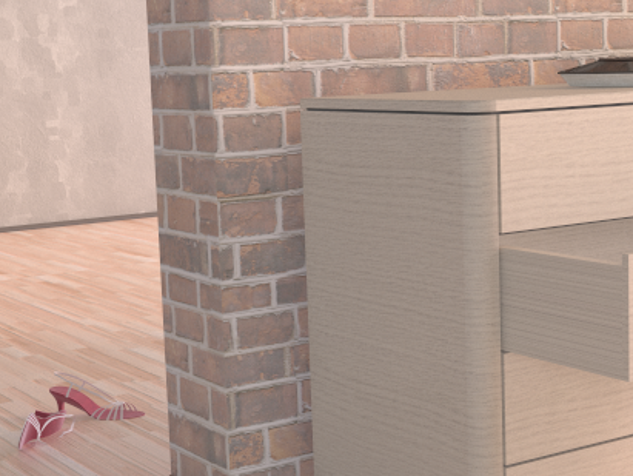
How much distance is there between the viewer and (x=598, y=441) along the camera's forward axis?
1753 millimetres

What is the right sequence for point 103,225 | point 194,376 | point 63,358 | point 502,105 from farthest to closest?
1. point 103,225
2. point 63,358
3. point 194,376
4. point 502,105

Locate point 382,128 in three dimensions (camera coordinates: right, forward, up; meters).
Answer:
(0.09, 1.76, 0.14)

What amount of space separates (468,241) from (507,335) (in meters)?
0.12

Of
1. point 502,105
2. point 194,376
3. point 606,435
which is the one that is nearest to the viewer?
point 502,105

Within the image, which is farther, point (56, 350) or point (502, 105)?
point (56, 350)

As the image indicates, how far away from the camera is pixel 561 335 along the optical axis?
1.56 meters

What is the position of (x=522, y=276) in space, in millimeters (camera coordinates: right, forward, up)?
(244, 1609, -45)

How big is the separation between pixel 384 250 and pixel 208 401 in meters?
0.41

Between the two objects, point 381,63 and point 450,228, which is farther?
point 381,63

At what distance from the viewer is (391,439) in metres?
1.82

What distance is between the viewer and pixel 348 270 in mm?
1863

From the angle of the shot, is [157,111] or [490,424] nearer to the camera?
[490,424]

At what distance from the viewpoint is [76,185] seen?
18.8 ft

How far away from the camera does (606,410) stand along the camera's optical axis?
175 centimetres

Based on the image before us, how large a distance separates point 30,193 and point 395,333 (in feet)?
13.3

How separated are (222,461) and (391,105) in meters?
0.61

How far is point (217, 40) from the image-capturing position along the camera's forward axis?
6.29 ft

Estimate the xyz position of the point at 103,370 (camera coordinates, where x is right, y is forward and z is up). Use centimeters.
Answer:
(-47, 301, -29)

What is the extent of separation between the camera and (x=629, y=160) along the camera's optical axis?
1734 millimetres

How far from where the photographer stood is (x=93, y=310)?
3740 mm

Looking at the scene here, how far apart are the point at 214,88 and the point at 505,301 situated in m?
0.55

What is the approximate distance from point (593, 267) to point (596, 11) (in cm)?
90
